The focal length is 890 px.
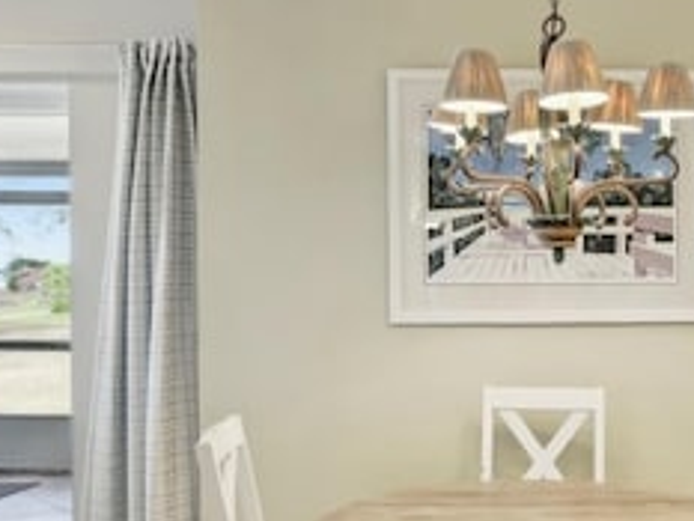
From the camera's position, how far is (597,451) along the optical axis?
8.56ft

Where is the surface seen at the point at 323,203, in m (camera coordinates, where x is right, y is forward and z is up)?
(-0.06, 3.11, 0.18)

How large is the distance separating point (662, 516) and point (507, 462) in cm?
93

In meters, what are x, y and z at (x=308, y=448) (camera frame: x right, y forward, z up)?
(-0.11, 3.07, -0.64)

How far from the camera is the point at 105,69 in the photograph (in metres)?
3.50

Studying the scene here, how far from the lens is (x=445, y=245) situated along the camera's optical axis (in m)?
3.02

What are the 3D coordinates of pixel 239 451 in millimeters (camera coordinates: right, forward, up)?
(-253, 2343, -489)

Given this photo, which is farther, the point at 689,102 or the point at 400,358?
the point at 400,358

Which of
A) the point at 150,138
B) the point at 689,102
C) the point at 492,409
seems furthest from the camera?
the point at 150,138

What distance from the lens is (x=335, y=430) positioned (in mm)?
3062

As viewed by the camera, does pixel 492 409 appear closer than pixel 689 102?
No

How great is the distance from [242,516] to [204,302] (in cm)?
94

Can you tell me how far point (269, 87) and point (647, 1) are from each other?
4.29 feet

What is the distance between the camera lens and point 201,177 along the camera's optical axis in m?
3.18

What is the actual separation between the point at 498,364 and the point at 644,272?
59 cm

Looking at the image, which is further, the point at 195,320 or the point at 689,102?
the point at 195,320

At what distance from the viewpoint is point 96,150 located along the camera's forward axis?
11.8 feet

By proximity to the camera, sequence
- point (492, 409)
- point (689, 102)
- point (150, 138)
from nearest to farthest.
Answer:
point (689, 102)
point (492, 409)
point (150, 138)

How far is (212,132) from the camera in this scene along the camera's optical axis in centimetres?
318

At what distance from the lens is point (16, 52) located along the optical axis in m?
3.55

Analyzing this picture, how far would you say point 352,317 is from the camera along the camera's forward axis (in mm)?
3076

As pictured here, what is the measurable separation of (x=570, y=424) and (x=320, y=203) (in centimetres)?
112

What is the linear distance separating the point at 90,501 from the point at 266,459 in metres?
0.71
